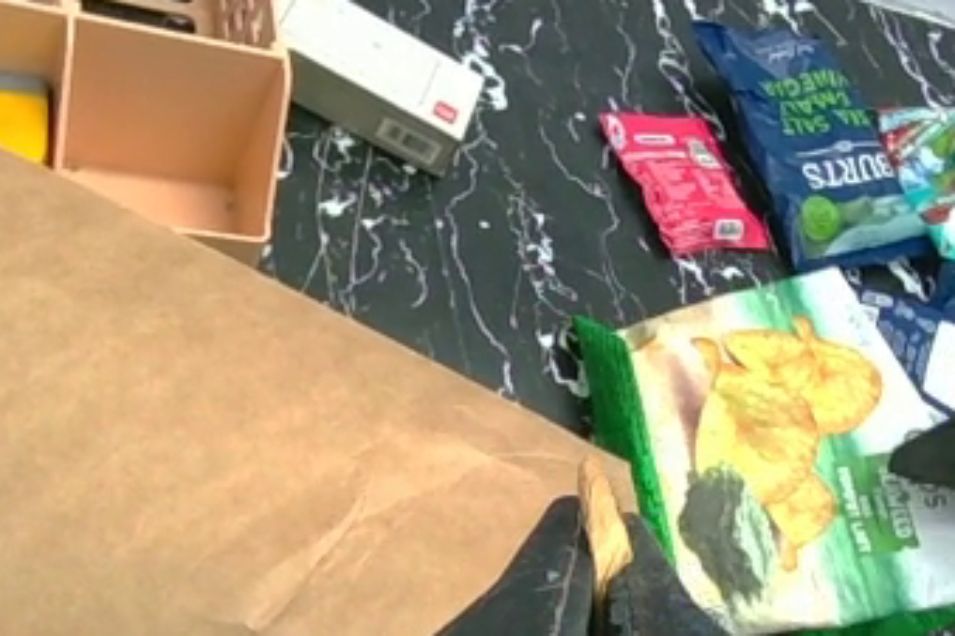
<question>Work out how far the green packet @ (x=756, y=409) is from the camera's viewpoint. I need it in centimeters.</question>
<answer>It's about 55.5 cm away.</answer>
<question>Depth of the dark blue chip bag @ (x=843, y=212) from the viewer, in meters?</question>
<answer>Looks like 0.717 m.</answer>
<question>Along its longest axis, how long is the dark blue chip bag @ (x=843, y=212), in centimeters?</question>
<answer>around 17.5 cm</answer>
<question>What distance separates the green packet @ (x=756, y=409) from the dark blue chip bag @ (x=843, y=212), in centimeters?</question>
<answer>Straight line: 22.0 cm.</answer>
